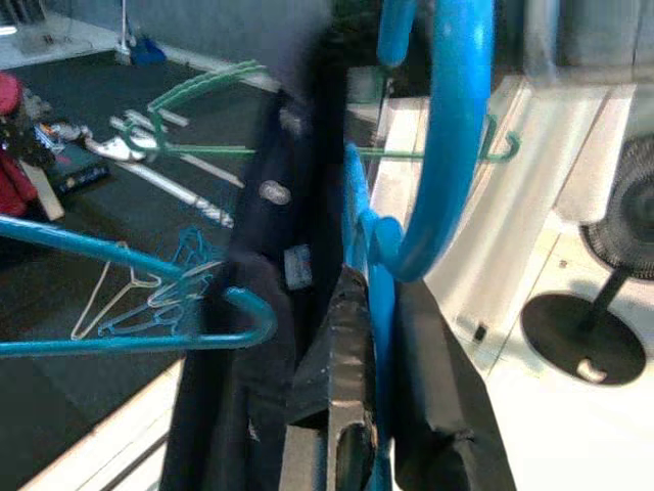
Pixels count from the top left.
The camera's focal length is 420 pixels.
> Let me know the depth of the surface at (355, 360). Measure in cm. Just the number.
6.7
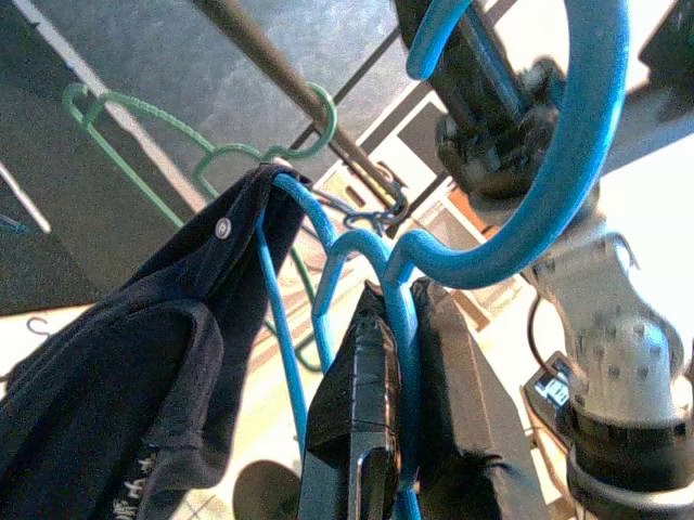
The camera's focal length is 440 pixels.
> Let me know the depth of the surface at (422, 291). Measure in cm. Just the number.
8.7
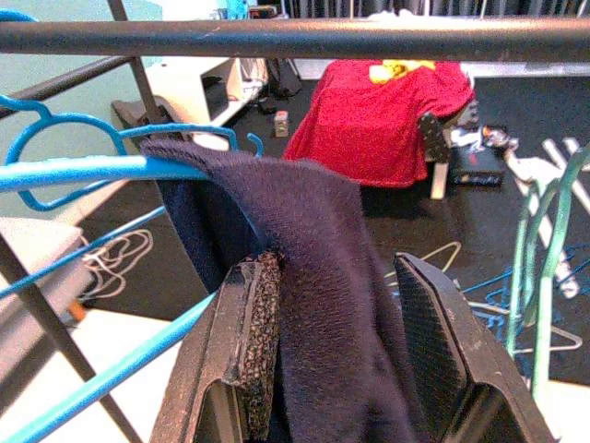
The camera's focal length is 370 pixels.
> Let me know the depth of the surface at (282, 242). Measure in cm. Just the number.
10.1
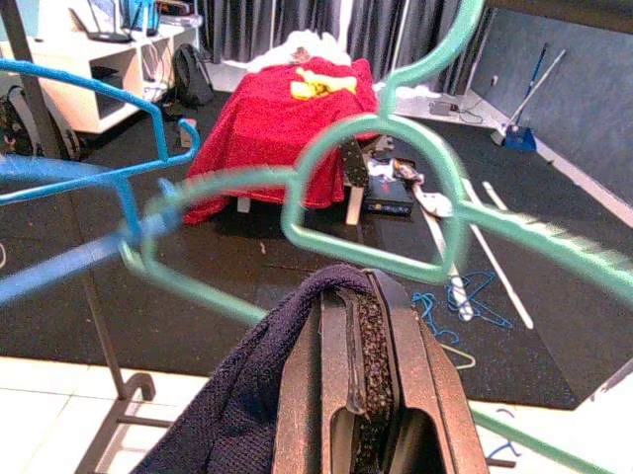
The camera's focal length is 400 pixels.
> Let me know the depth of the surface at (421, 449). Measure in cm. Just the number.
6.5
